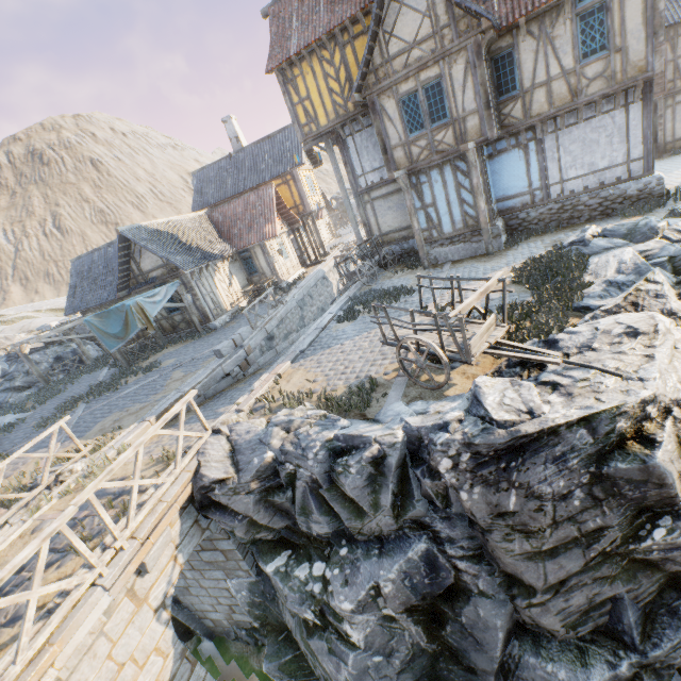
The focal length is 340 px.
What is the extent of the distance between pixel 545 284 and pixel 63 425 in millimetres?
13027

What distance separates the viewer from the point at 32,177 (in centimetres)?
7806

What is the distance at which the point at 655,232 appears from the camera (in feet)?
29.7

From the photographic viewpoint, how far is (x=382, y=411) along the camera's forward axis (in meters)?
6.57

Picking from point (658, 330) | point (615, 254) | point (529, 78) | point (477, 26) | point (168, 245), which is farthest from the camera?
point (168, 245)

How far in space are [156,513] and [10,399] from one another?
19.7 meters

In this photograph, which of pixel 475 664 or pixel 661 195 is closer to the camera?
pixel 475 664

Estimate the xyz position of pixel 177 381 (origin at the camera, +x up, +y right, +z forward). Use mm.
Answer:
(-1558, -6213, 12953)

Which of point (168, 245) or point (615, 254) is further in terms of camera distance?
point (168, 245)

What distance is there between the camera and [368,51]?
1192cm

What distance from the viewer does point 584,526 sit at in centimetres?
490

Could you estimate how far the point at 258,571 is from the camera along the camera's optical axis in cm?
830

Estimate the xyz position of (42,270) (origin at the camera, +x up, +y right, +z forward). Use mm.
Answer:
(13094, -56073, 63969)

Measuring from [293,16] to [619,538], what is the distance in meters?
20.9

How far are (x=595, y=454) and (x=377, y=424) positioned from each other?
3.22 m

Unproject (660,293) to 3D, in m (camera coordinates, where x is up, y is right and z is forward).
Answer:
(0.90, 6.09, 6.48)

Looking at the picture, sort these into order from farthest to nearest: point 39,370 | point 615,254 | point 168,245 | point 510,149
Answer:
point 39,370 > point 168,245 > point 510,149 > point 615,254

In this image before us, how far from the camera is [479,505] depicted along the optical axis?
5180mm

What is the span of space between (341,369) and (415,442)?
11.9ft

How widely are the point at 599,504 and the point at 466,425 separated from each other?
2065mm

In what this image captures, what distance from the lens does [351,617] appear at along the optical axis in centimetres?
591

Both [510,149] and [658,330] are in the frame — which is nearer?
[658,330]

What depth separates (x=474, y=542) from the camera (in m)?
5.59
